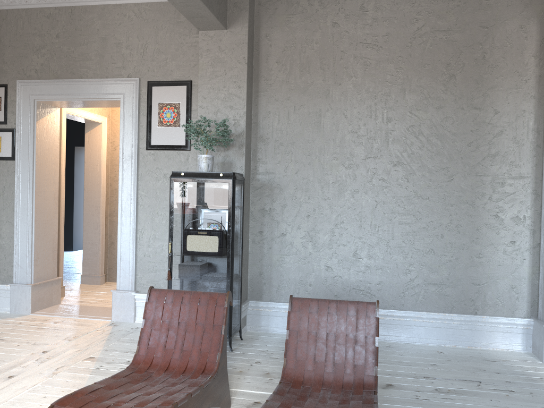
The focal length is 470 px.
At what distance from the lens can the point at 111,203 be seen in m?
6.66

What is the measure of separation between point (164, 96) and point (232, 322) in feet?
7.42

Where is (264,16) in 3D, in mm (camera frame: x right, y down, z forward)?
(-258, -1760, 4409)

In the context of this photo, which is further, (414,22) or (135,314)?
(135,314)

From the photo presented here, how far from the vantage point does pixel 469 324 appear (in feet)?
13.4

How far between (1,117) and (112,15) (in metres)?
1.59

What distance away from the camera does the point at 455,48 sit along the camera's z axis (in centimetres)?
412

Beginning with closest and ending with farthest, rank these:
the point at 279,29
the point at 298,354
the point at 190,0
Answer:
1. the point at 298,354
2. the point at 190,0
3. the point at 279,29

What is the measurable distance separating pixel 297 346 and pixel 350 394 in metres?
0.40

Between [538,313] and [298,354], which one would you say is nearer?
[298,354]

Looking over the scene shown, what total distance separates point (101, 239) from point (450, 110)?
15.8 ft

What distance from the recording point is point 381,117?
4237 millimetres

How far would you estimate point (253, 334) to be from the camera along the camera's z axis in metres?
4.31

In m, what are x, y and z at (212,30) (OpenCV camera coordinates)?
(-0.72, -1.58, 4.29)

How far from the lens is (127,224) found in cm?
465

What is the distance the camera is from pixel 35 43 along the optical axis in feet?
15.8

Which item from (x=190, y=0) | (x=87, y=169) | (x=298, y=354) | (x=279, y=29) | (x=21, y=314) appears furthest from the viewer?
(x=87, y=169)

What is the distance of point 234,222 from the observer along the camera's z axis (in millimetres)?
3858

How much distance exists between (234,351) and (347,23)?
3041mm

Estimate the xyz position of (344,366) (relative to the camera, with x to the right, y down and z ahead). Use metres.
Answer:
(0.28, 0.86, 2.49)

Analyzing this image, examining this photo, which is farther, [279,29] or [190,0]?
[279,29]

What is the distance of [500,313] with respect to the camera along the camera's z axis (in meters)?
4.08

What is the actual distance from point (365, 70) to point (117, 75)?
7.97 ft
